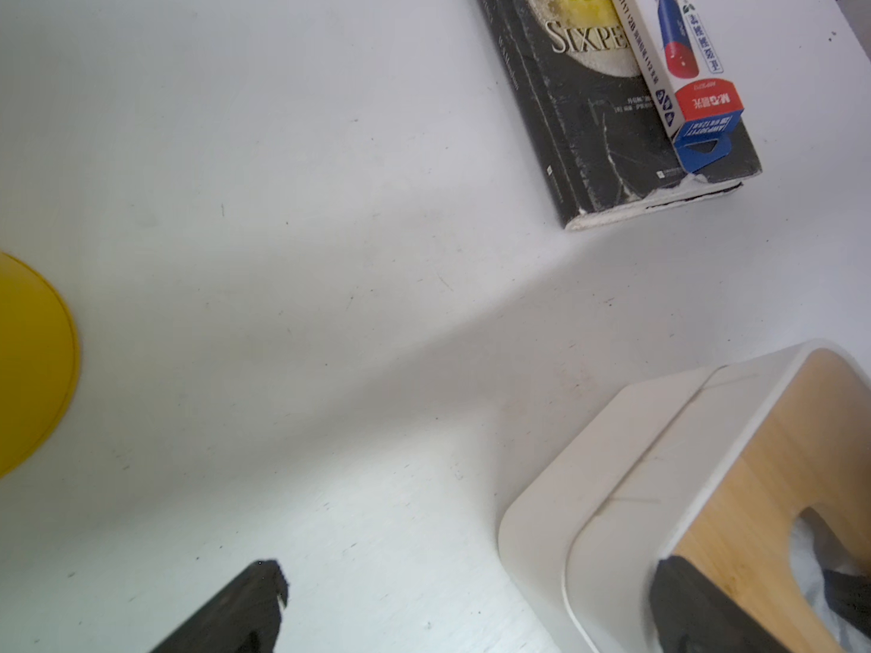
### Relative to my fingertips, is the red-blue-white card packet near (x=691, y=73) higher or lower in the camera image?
higher

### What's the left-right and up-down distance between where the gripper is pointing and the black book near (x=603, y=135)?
7.8 cm right and 8.8 cm up

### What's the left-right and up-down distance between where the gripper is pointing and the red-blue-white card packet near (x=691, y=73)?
13.3 cm right and 11.9 cm up

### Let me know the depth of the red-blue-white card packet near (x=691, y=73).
23.9 cm

